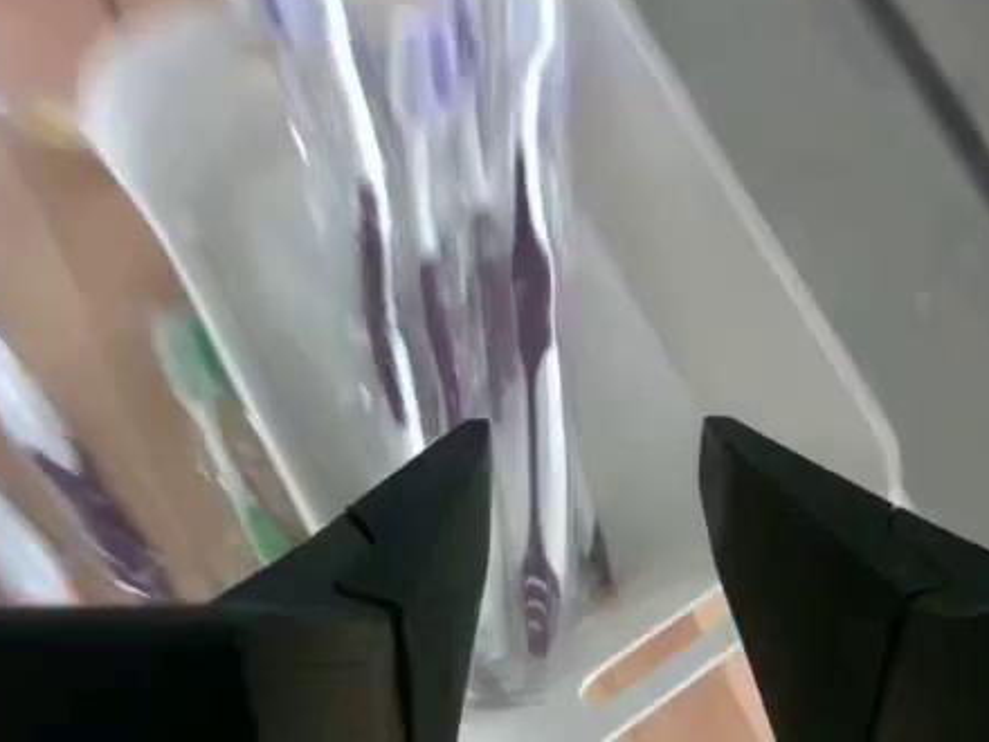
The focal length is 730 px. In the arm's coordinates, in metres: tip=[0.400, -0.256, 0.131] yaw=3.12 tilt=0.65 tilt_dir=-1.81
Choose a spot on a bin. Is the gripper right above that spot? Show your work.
Bin: pixel (727, 270)
Where the gripper would land: (532, 490)
Error right in the image ≈ 0.055 m
Error up in the image ≈ 0.061 m
Image right, in the arm's axes = (cos(yaw), sin(yaw)) = (cos(3.12), sin(3.12)) = (-1.000, 0.022)
Image up, in the arm's axes = (-sin(yaw), cos(yaw)) = (-0.022, -1.000)
Move = error right × image right + error up × image up = 0.055 × (-1.000, 0.022) + 0.061 × (-0.022, -1.000) = (-0.056, -0.060) m
New position = tip + move = (0.400, -0.256) + (-0.056, -0.060) = (0.344, -0.316) m
Length of the move = √((-0.056)² + (-0.060)²) = 0.082 m
Lined up (within 0.02 m)? 0.082 ≥ 0.02, so no
